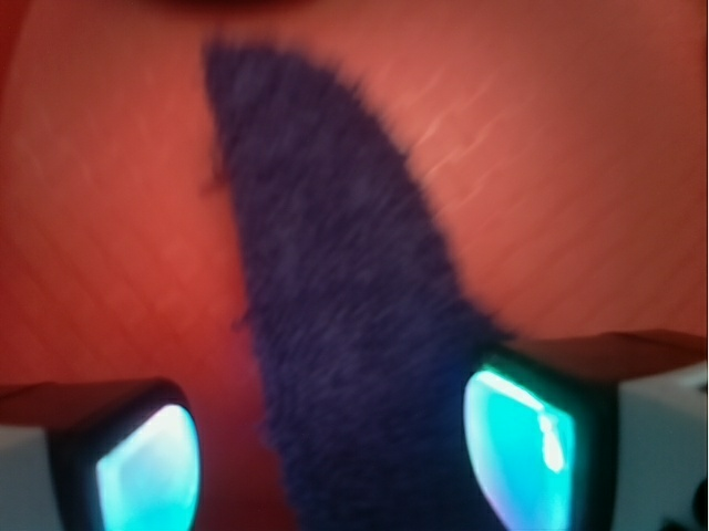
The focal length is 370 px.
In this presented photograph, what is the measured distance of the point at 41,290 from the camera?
74mm

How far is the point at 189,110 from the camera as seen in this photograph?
0.246 feet

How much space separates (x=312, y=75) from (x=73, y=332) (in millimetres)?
74

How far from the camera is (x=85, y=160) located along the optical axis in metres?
0.074

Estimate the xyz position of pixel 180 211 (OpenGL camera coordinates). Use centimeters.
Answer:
(-3.3, 1.2, -7.5)

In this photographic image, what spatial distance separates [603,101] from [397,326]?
0.071 m

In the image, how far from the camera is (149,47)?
0.075 metres

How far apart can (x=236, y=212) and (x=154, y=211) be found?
0.017 m

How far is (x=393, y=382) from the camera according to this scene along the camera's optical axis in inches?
2.90

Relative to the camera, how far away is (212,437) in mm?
76

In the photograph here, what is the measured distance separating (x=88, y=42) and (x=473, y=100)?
0.280ft

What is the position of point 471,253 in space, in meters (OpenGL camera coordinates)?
(0.029, 0.004, -0.077)

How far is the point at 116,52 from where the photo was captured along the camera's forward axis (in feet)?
0.243

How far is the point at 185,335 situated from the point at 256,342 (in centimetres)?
1.5

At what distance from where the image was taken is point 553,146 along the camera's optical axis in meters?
0.078

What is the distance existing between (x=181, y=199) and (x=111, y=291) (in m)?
0.024

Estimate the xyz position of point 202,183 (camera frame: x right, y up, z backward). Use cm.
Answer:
(-2.8, 1.8, -7.5)

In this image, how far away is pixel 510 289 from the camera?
0.254 ft
